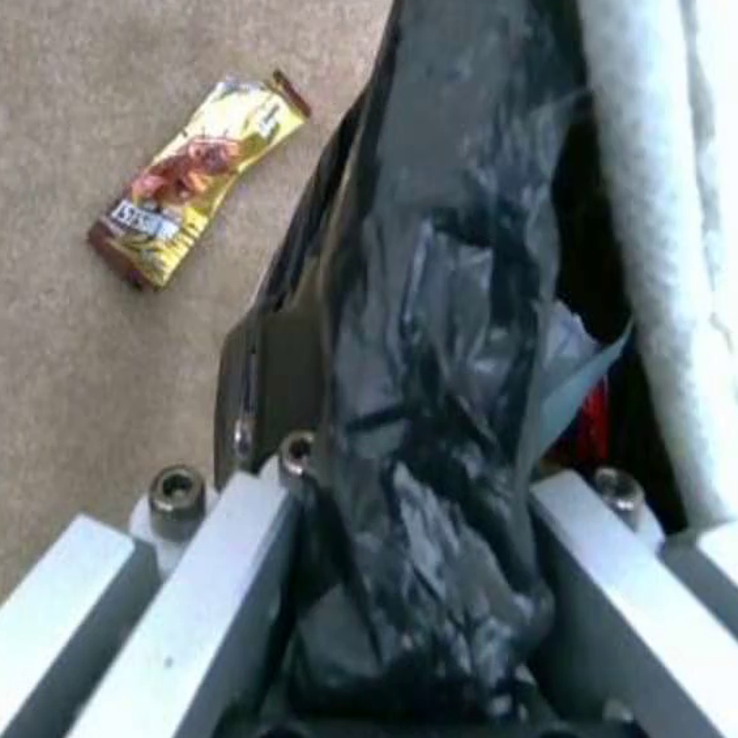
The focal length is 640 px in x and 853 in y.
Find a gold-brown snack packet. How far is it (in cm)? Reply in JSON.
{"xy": [160, 214], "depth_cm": 52.9}
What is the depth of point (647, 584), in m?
0.075
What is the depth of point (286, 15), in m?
0.646
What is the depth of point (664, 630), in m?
0.071
